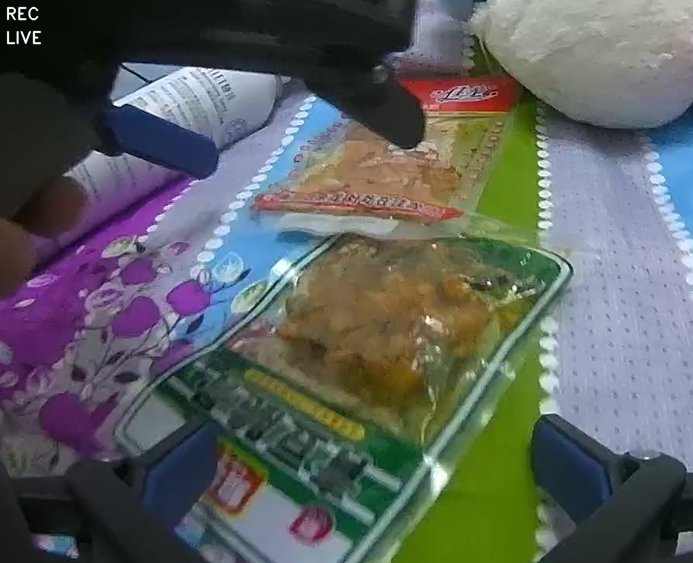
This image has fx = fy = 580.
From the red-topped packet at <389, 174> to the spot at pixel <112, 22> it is 18.0 cm.
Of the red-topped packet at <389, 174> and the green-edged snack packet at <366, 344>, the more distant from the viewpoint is the red-topped packet.
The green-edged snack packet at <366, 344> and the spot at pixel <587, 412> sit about 7.6 cm from each other.
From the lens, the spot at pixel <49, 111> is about 12.1 cm away.
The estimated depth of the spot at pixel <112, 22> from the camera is 11.1 cm.
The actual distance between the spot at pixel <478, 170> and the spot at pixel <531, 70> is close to 6.8 cm.
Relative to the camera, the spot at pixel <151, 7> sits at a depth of 10.8 cm.
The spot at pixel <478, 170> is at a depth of 26.8 cm.
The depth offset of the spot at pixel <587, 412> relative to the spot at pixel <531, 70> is -12.0 cm.
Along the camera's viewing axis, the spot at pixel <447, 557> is 13.2 cm out.
